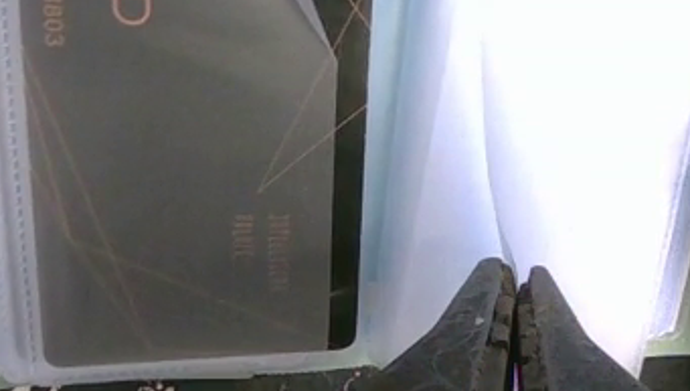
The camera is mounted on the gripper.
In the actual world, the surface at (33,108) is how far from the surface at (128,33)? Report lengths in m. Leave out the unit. 0.021
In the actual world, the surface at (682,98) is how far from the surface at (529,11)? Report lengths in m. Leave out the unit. 0.039
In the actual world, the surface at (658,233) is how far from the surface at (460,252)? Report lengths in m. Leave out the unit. 0.044
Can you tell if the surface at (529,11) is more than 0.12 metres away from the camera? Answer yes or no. Yes
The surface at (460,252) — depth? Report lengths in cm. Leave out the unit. 17.0
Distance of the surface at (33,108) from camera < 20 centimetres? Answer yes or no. Yes
